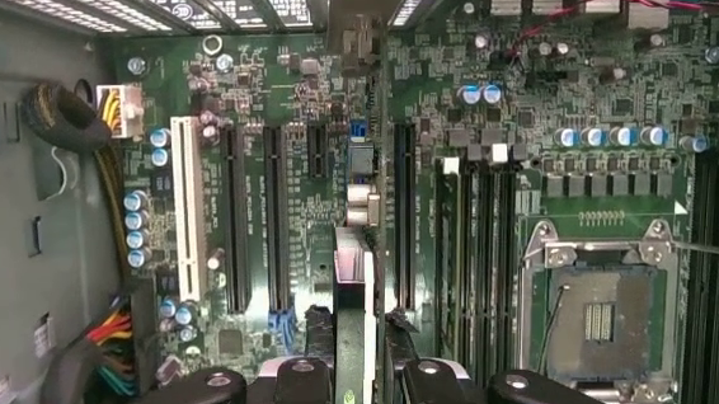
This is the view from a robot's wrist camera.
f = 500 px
- Should someone behind the camera, looking the same way, grab the motherboard at (524, 114) with their right or left hand if they want to reach across their body?
- left
- Consider two statements: the empty processor socket at (593, 319) is to the right of the gpu at (352, 305), and the empty processor socket at (593, 319) is to the left of the gpu at (352, 305). Which statement holds, the first claim or the second claim?
- the first claim
- If pixel size alone were used to judge real size, would that method overestimate or underestimate the empty processor socket at (593, 319) relative to the gpu at (352, 305)?
- underestimate
- In a horizontally flipped copy of this photo, is the empty processor socket at (593, 319) to the right or left of the gpu at (352, 305)?
- left
